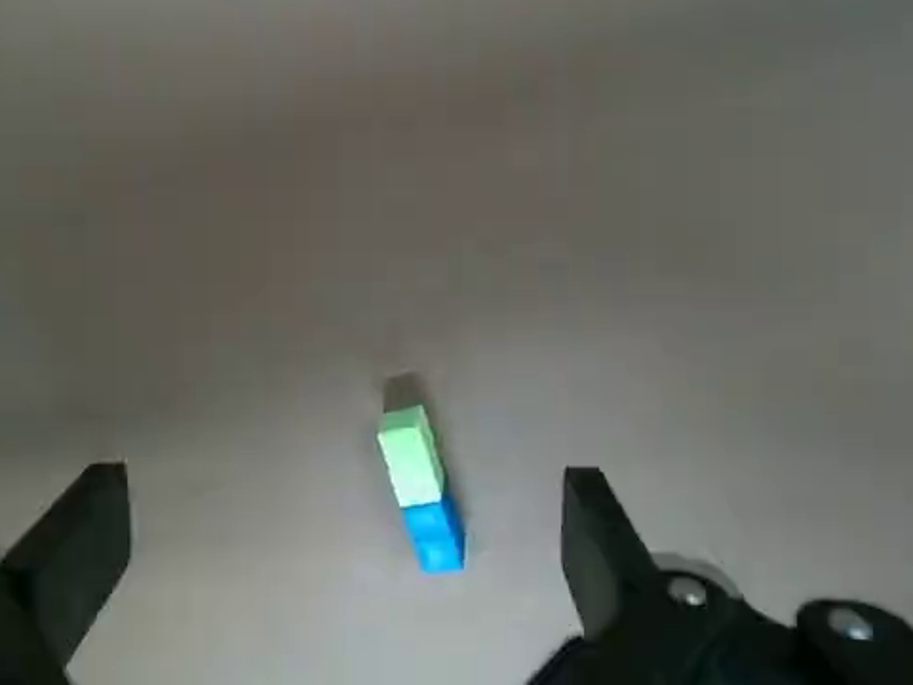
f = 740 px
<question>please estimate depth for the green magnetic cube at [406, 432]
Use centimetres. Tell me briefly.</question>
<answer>In this image, the depth of the green magnetic cube at [406, 432] is roughly 33.2 cm.</answer>
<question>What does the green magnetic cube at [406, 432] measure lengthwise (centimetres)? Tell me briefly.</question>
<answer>The actual length of the green magnetic cube at [406, 432] is close to 4.3 cm.</answer>
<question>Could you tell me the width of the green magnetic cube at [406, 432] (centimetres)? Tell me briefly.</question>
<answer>The breadth of the green magnetic cube at [406, 432] is about 2.3 cm.</answer>
